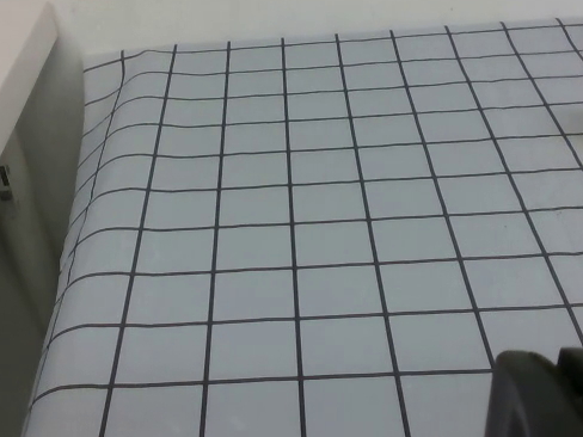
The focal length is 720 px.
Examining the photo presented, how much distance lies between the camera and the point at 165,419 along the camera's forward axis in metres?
0.362

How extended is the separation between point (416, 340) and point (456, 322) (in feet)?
0.088

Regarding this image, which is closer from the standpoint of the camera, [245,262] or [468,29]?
[245,262]

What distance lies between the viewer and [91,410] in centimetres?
36.7

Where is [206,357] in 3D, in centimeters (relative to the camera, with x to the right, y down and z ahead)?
(-4.6, 7.5, 39.1)

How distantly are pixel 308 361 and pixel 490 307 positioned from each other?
0.109 metres

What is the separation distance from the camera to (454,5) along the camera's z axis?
0.672m

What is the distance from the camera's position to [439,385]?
1.227 feet

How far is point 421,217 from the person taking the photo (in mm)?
477

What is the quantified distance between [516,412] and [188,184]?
0.429 metres

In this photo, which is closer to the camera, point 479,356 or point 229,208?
point 479,356

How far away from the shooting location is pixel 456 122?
1.854ft

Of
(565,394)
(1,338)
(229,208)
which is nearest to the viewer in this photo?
(565,394)

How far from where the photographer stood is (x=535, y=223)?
1.540ft

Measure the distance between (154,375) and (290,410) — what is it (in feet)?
0.247

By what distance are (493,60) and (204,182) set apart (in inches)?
11.39

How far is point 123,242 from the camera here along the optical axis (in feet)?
1.528

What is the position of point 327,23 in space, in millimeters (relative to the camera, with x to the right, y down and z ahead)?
(34, -181, 677)

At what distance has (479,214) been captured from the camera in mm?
478

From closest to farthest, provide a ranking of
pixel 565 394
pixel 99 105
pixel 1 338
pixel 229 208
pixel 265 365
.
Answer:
pixel 565 394
pixel 265 365
pixel 229 208
pixel 99 105
pixel 1 338

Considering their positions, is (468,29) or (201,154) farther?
(468,29)

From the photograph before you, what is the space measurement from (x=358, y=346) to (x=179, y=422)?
0.103m

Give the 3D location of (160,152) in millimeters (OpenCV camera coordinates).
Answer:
(-99, -50, 545)
